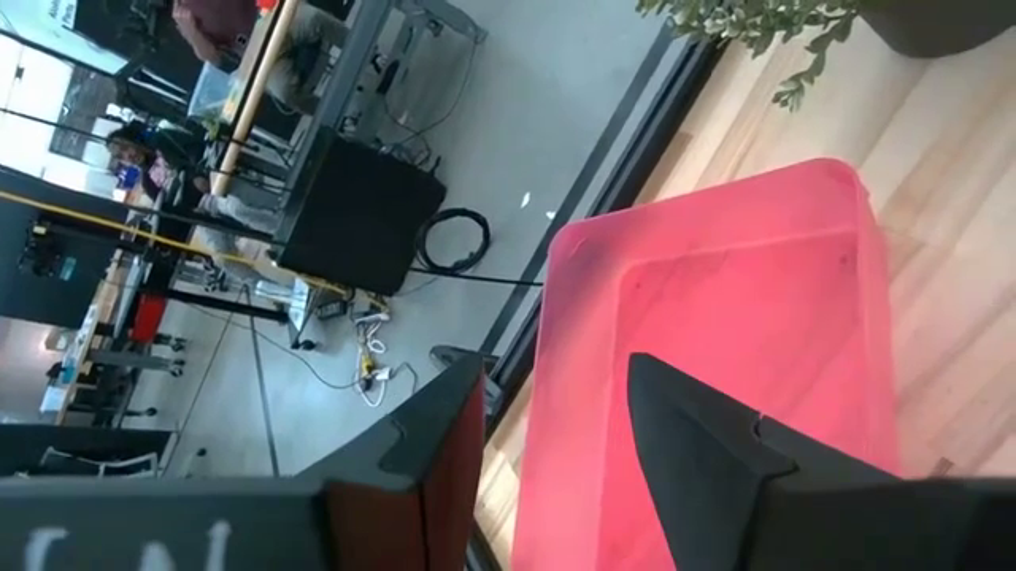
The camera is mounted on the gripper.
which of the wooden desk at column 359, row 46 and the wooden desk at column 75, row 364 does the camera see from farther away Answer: The wooden desk at column 75, row 364.
